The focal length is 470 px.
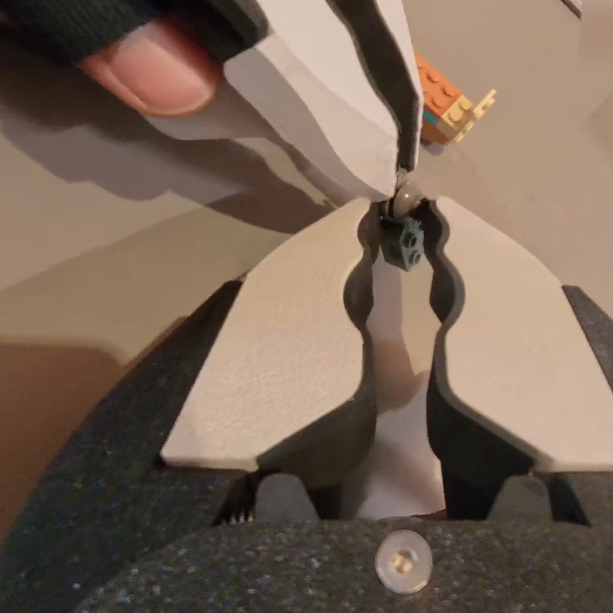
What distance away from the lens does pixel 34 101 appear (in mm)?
157

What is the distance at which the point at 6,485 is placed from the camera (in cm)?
13.8

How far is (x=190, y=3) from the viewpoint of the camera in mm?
83

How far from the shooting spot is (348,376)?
0.253 ft

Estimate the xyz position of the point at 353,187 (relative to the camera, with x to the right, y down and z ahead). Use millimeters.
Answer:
(13, -32, 118)

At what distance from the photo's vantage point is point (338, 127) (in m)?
0.100

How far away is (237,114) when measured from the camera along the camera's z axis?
0.365 feet

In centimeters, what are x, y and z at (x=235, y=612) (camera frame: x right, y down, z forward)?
(-0.6, 2.9, 5.3)

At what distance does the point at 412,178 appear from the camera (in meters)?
0.174

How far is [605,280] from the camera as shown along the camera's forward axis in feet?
0.594

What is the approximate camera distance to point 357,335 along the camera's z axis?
0.084 m
